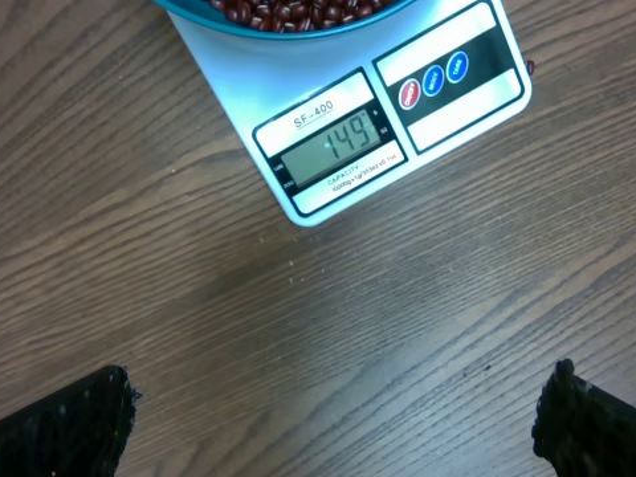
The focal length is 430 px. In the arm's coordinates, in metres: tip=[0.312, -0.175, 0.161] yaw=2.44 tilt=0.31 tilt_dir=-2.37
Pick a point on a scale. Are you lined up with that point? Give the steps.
Scale: at (351, 105)
Where the gripper would land: (334, 254)
Error right in the picture ≈ 0.008 m
Error up in the picture ≈ 0.085 m
Picture right, in the arm's axes = (cos(yaw), sin(yaw)) = (cos(2.44), sin(2.44)) = (-0.764, 0.645)
Picture up, in the arm's axes = (-sin(yaw), cos(yaw)) = (-0.645, -0.764)
Move = error right * picture right + error up * picture up = 0.008 * (-0.764, 0.645) + 0.085 * (-0.645, -0.764) = (-0.061, -0.060) m
New position = tip + move = (0.312, -0.175) + (-0.061, -0.060) = (0.251, -0.235) m
Distance to move = sqrt((-0.061)^2 + (-0.060)^2) = 0.086 m
Lined up (within 0.02 m)? 0.086 >= 0.02, so no
